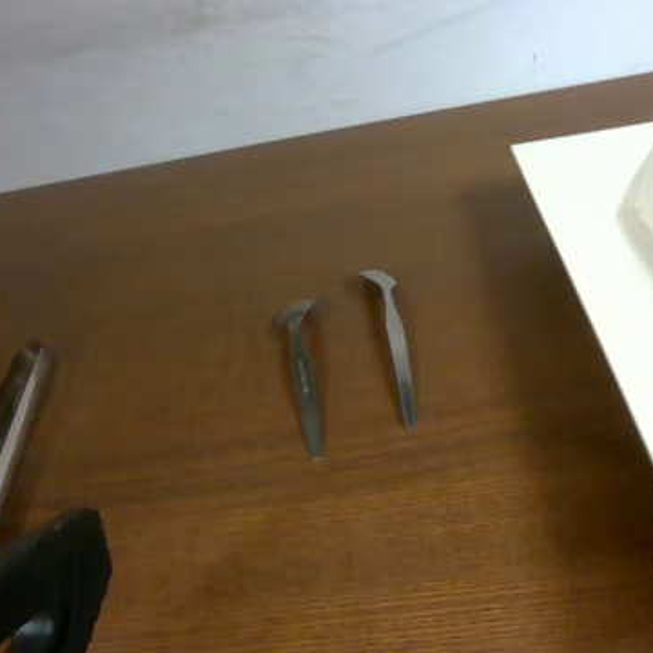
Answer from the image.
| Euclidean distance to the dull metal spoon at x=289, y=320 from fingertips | 28.6 cm |
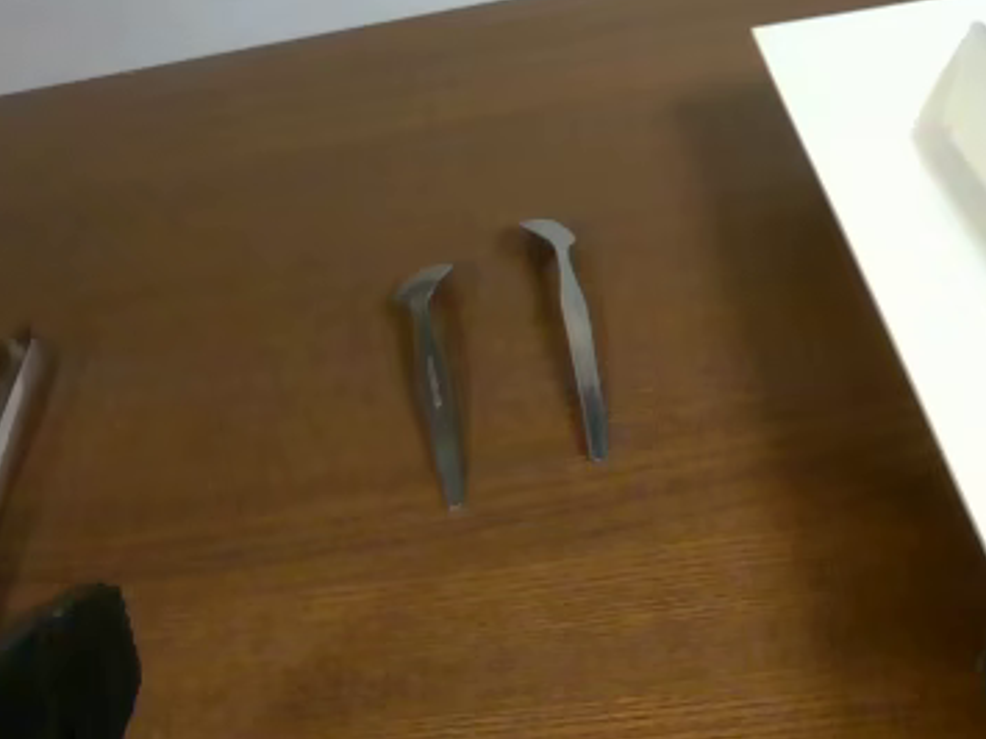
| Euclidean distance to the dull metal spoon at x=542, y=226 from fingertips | 30.2 cm |
